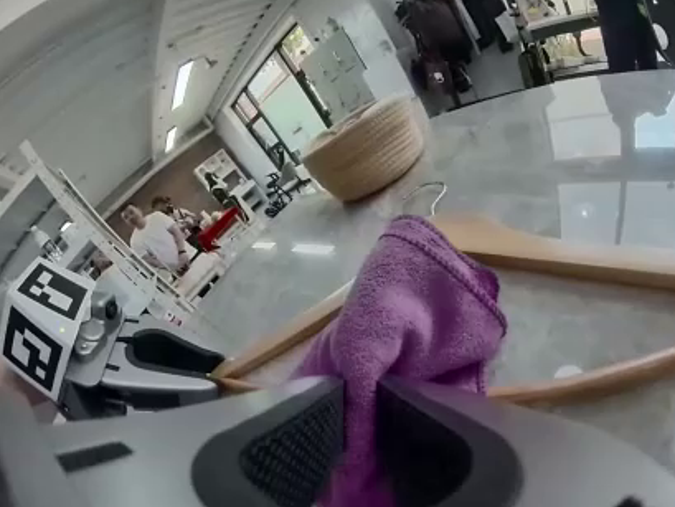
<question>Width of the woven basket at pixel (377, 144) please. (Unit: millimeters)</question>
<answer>Roughly 98mm.</answer>
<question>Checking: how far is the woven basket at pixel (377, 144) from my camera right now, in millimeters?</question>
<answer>Roughly 302mm.</answer>
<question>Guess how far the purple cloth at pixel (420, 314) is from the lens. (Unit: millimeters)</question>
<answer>Roughly 102mm.</answer>
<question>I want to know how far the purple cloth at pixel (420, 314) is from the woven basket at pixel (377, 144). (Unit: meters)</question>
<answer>Roughly 0.259m.</answer>
